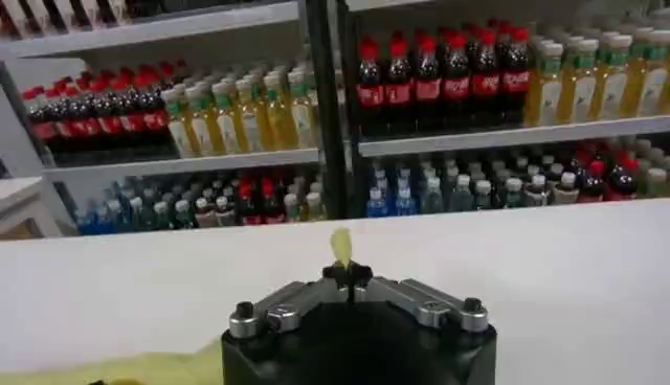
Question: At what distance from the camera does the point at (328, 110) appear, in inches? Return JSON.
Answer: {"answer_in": 31.8}

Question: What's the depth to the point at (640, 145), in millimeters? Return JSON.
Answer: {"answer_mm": 1008}

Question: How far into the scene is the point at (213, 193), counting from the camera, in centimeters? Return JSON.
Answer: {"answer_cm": 113.8}

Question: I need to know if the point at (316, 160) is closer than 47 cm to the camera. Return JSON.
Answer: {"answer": false}

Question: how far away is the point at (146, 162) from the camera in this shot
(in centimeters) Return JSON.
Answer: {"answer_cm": 100.1}

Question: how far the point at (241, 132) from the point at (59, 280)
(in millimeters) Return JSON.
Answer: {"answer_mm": 626}

